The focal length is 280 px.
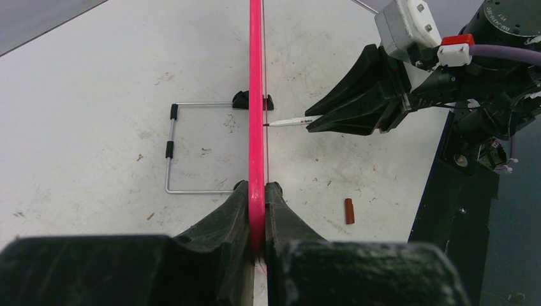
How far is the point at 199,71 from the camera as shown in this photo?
1.636 ft

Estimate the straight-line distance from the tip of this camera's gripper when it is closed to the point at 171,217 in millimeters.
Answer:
272

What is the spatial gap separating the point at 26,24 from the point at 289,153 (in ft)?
1.649

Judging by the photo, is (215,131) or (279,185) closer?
(279,185)

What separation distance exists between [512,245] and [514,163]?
0.613ft

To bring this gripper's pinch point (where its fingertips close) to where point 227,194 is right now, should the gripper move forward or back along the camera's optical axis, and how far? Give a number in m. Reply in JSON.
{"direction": "forward", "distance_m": 0.260}

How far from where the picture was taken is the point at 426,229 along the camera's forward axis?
0.455 metres

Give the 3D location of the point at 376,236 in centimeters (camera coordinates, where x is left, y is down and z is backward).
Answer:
(-16.8, 12.6, -43.0)

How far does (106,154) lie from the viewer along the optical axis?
1.308ft

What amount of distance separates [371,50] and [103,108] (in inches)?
15.55

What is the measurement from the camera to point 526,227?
0.500m

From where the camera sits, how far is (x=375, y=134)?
0.521m

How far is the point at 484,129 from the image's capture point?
50.7 cm

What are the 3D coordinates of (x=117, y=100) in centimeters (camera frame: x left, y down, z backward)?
(24.4, -9.0, -44.0)

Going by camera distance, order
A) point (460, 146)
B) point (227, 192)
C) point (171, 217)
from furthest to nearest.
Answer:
point (460, 146) > point (227, 192) > point (171, 217)

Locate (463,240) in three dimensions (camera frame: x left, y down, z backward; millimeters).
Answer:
(-328, 141, -460)

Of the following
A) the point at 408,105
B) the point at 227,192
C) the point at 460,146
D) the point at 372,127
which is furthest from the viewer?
the point at 460,146

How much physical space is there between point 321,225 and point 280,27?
16.91 inches

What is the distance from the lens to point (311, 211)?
16.73 inches

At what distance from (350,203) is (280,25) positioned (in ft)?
1.333

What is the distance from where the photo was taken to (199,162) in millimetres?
423

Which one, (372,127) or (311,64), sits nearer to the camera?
(372,127)

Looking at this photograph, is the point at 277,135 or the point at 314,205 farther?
the point at 277,135

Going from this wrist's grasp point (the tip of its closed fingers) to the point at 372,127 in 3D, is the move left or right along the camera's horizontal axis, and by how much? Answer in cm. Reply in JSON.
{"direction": "right", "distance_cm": 12.7}

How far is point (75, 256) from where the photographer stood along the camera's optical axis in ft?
0.109

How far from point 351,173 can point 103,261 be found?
46.9 cm

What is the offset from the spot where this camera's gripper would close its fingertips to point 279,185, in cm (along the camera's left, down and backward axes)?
(-2.0, 2.6, -25.8)
